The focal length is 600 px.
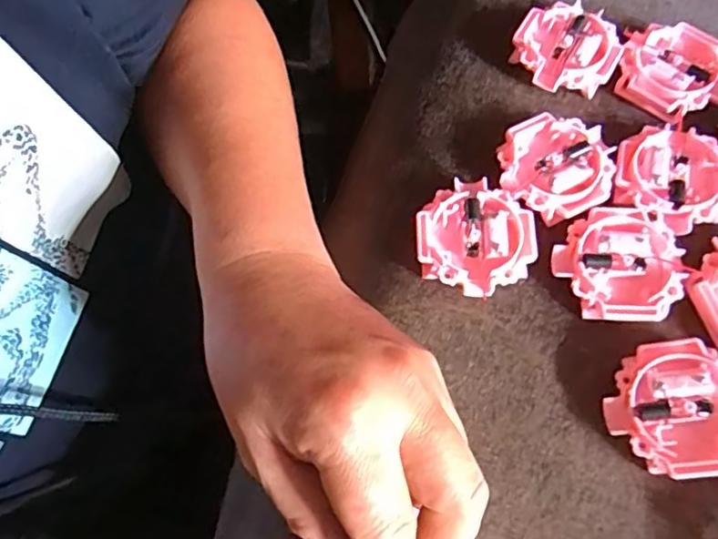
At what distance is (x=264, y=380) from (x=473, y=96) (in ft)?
0.646

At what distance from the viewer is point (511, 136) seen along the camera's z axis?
29.0 cm

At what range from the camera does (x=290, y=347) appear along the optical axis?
20.1 cm

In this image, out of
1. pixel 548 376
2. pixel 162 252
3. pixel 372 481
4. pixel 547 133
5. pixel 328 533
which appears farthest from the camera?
pixel 162 252

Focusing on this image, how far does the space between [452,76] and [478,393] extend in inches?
6.71

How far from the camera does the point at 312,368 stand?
194 mm

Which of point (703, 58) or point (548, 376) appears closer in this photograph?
point (548, 376)

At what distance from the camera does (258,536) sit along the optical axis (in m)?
0.250

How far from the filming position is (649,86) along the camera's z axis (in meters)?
0.299

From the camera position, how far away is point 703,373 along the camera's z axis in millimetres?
238

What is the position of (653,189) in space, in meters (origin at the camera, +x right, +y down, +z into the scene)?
(0.136, -0.037, 0.277)

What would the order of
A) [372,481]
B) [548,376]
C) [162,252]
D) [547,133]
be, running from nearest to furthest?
[372,481] → [548,376] → [547,133] → [162,252]

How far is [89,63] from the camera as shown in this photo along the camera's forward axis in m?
0.266

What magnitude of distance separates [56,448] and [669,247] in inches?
12.93

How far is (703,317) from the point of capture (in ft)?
0.848

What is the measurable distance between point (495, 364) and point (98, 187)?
0.210m

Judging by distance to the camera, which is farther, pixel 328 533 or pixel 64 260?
pixel 64 260

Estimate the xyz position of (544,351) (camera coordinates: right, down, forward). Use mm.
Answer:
(82, 36, 265)

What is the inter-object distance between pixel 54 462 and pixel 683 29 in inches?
16.14

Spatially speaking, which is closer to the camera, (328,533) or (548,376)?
(328,533)

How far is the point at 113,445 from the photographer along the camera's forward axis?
0.350m

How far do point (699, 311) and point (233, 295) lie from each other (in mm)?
198

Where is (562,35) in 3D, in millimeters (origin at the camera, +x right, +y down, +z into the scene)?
(106, -123, 313)
